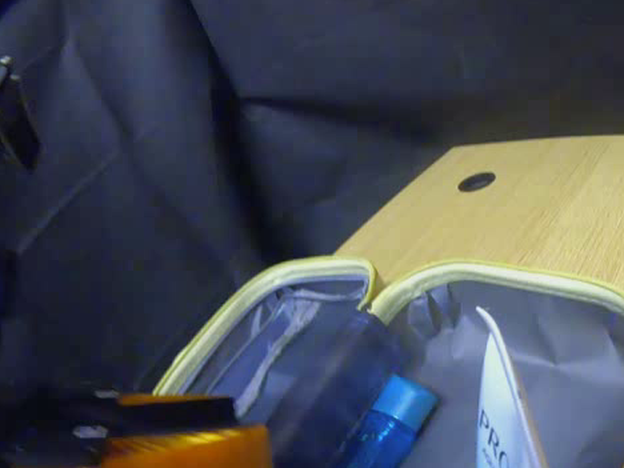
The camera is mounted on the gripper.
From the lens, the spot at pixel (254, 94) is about 35.0 in away.
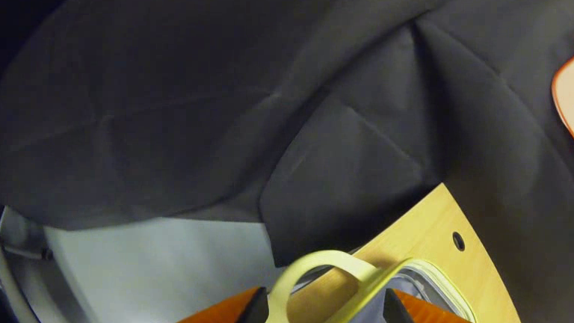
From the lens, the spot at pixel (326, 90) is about 27.7 in away.
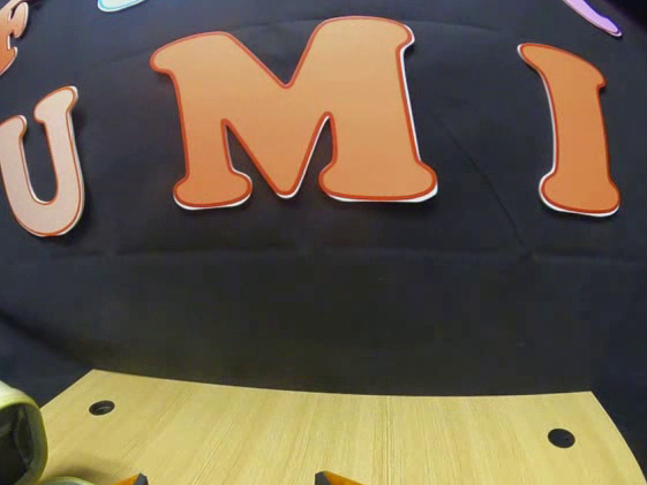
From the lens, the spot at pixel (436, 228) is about 19.6 in away.
